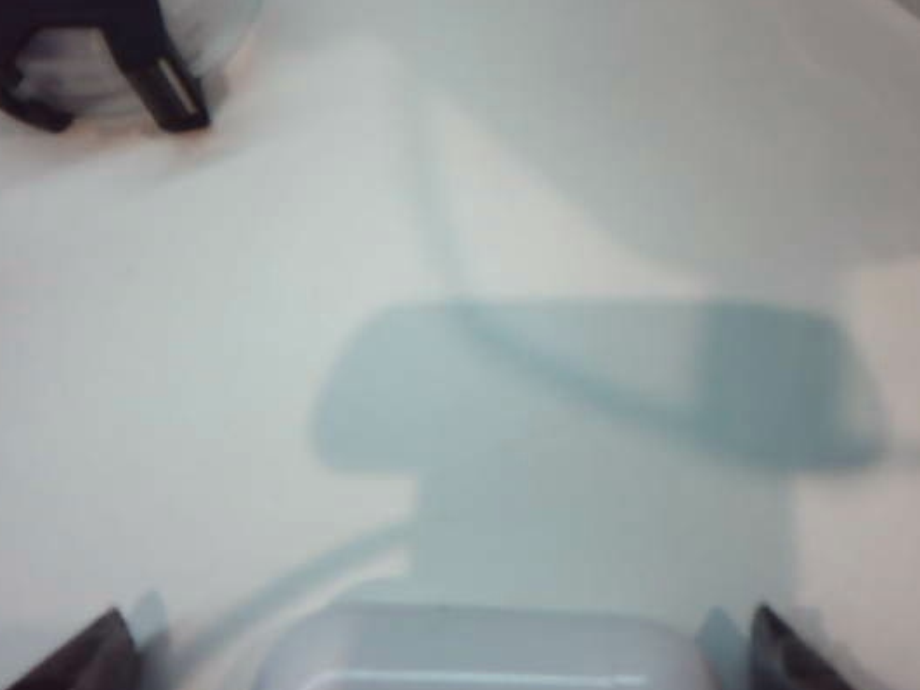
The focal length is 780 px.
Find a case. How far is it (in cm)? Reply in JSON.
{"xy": [485, 675], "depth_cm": 9.1}
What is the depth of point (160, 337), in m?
0.109
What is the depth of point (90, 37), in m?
0.120
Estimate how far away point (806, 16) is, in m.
0.127
